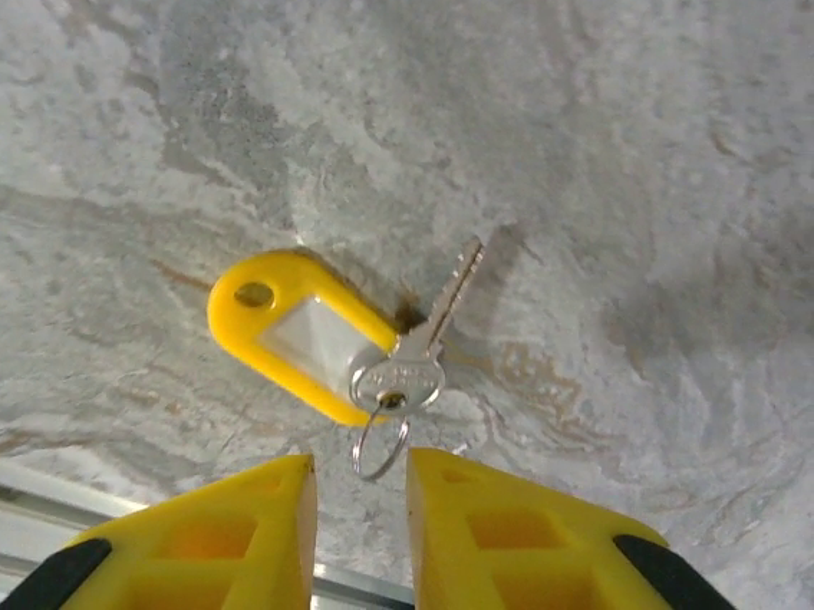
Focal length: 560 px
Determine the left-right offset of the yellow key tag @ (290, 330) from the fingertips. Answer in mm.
12 millimetres left
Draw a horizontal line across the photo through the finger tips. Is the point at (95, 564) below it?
yes
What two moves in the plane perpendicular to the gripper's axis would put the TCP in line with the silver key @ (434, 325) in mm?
13 millimetres right and 19 millimetres up
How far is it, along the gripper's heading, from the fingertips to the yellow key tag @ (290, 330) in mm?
13 millimetres
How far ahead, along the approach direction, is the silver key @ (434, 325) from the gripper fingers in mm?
18 millimetres
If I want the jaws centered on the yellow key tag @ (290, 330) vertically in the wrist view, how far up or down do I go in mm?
21 millimetres up
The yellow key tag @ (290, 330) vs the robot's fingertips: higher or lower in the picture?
higher
